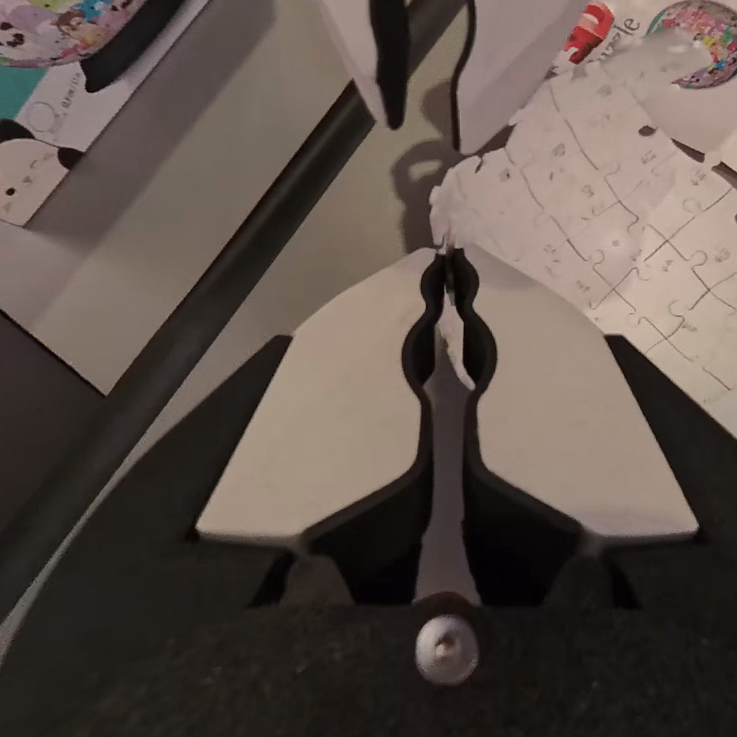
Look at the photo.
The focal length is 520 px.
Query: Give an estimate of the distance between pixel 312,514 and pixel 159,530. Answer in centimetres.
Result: 1.8 centimetres
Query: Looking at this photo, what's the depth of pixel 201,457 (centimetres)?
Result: 8.0 centimetres
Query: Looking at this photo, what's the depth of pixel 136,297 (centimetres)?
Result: 25.0 centimetres
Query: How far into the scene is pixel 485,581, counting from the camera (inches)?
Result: 8.1 inches
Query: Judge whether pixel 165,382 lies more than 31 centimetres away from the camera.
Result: no
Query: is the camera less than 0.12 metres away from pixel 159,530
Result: yes
